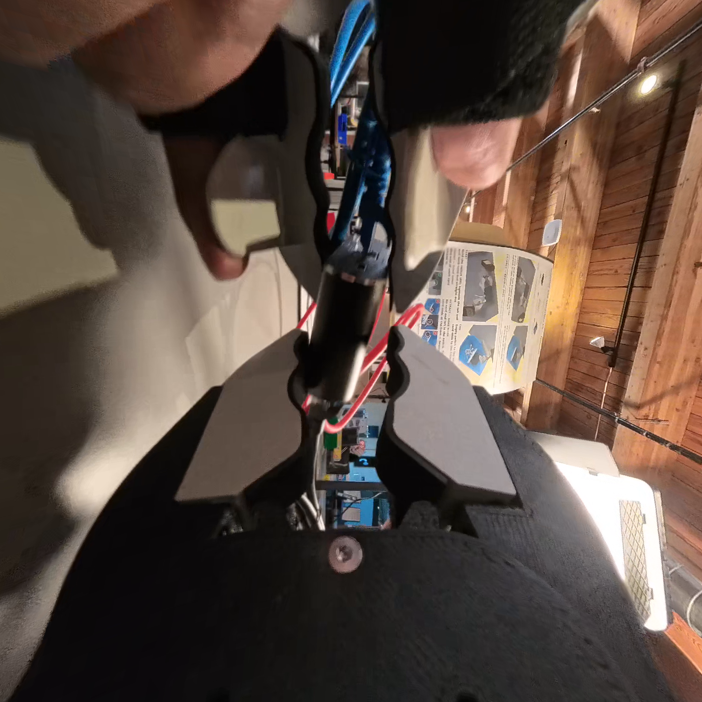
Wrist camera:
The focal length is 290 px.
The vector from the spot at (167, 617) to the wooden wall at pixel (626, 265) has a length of 3.79 m.
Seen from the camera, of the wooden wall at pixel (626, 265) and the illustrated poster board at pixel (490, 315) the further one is the wooden wall.
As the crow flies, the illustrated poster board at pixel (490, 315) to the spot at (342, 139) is 4.21 m.
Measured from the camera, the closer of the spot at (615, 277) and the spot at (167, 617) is the spot at (167, 617).
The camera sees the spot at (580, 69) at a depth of 2.77 m.
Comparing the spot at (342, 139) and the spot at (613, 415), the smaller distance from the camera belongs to the spot at (613, 415).
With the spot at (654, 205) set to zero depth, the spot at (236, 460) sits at -2.42 m.
